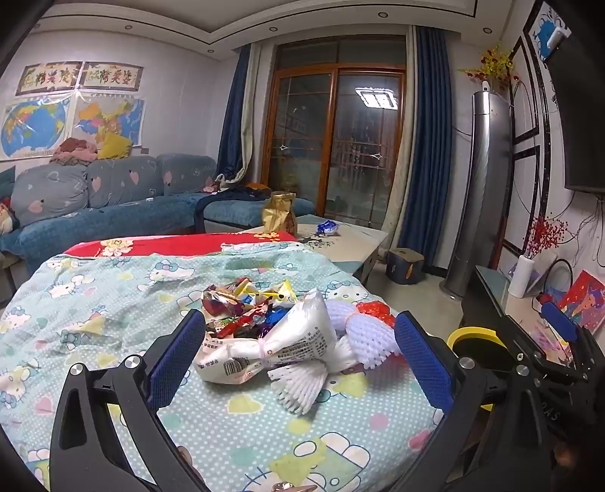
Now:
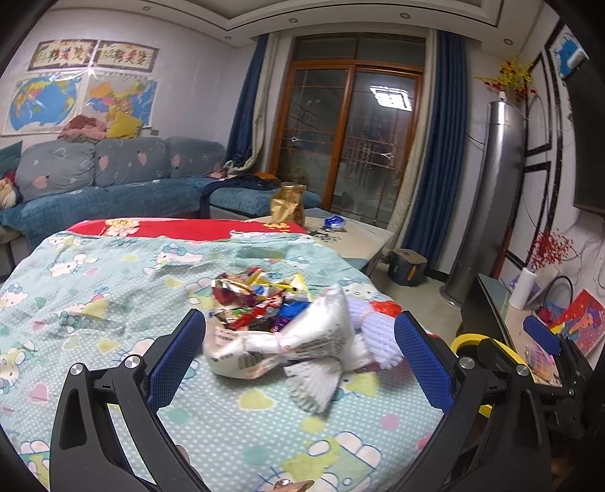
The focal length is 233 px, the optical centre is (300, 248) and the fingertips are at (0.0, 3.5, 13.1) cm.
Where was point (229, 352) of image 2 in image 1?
[214, 359]
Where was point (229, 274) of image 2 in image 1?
[217, 286]
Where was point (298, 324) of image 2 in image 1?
[279, 329]
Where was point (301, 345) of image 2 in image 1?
[282, 349]
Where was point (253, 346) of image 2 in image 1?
[237, 352]
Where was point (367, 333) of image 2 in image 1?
[351, 334]
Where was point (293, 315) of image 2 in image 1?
[277, 321]
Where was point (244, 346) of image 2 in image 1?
[229, 352]
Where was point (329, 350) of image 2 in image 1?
[311, 353]
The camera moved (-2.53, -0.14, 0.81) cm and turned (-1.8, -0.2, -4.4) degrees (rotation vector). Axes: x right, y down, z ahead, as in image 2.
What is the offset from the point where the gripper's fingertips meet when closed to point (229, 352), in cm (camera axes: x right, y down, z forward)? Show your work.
Same point in image 1: (214, 359)
Lens distortion: too large to triangulate
Depth ≈ 19.4 cm
Right of the camera ≈ -6.6 cm
Down from the camera ≈ 9.7 cm
From the fingertips = (right, down, depth) - fingertips = (-6.6, 9.7, 19.4) - (0.0, 3.5, 13.1) = (-6.6, 6.2, 6.3) cm
Would closing now pinch that exact spot? no
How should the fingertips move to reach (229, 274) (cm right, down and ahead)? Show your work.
Same point in image 1: (217, 286)
Lens distortion: too large to triangulate
Depth ≈ 34.8 cm
Right of the camera ≈ -11.1 cm
Down from the camera ≈ 4.0 cm
From the fingertips = (right, down, depth) - fingertips = (-11.1, 4.0, 34.8) - (0.0, 3.5, 13.1) = (-11.1, 0.5, 21.7) cm
Would closing now pinch that exact spot? no
